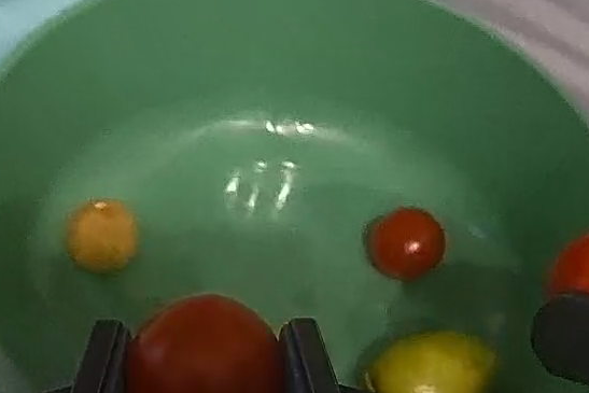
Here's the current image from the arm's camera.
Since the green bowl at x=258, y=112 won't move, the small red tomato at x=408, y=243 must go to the left in the image to meet it.
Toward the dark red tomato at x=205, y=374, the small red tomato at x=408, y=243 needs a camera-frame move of 73 millimetres to the left, 6 millimetres down and 129 millimetres back.
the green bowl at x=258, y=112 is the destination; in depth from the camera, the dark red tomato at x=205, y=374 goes farther
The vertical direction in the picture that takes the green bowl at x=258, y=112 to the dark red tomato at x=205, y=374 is down.
